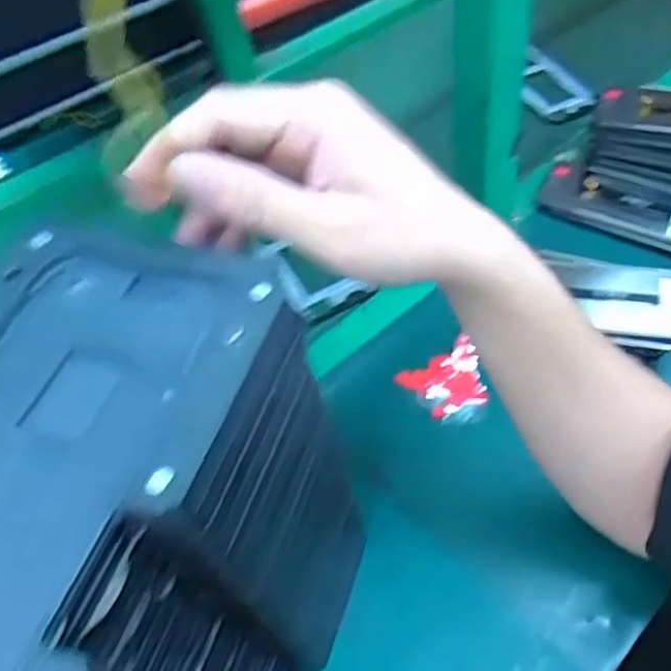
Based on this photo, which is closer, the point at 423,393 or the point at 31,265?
the point at 31,265

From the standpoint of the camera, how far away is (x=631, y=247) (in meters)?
0.588

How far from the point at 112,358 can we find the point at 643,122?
1.862ft

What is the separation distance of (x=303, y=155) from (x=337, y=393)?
27.6cm

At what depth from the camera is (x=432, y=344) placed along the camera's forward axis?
530 millimetres

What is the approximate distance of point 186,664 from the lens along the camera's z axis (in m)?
0.271

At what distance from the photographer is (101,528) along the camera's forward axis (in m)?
0.207

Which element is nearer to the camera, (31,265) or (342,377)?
(31,265)

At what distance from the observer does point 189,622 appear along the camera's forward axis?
273 millimetres

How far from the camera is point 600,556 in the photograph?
42.7 cm

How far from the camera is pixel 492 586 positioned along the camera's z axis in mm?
432

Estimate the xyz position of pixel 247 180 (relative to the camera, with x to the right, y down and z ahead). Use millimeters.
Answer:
(-31, -59, 263)

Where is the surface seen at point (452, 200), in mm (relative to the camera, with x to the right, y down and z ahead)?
(54, -60, 286)

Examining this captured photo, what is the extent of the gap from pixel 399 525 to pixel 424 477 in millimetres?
42

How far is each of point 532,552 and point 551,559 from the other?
1.4 centimetres

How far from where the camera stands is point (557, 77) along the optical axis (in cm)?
80.1

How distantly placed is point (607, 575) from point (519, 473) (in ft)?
0.327

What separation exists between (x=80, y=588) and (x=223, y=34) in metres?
0.724

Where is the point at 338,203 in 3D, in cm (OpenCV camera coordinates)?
(0.4, -5.2, 26.3)

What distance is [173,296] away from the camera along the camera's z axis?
0.849 ft
